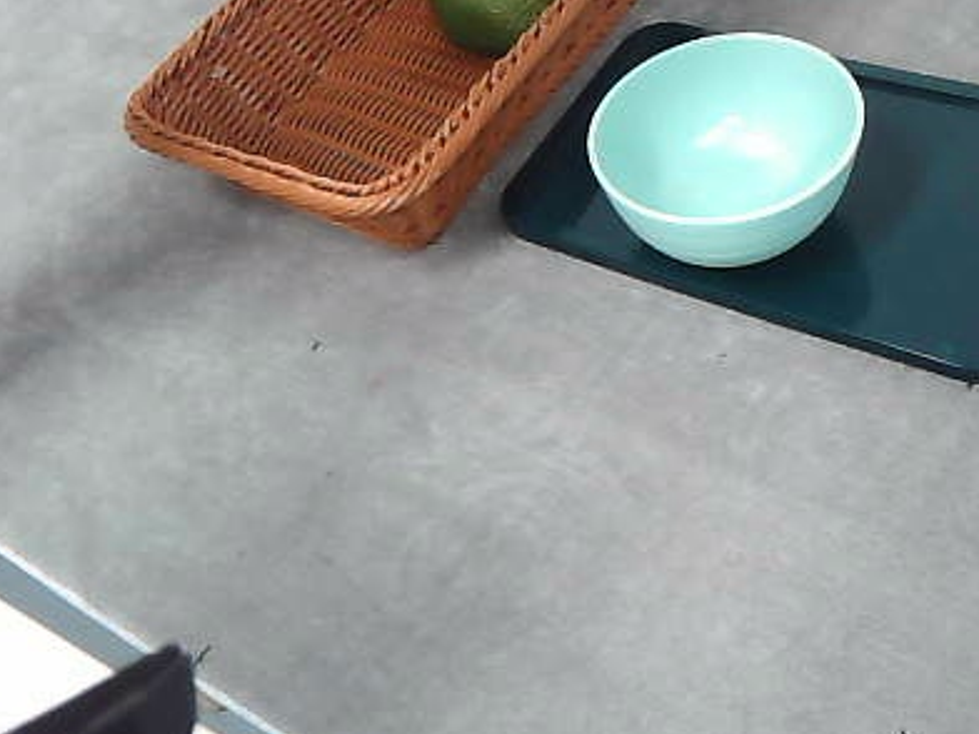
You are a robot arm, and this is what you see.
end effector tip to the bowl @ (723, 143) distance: 44.9 centimeters
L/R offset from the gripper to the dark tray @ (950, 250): right by 15.1 centimeters
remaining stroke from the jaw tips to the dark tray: 38.3 centimeters
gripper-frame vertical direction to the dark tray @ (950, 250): down
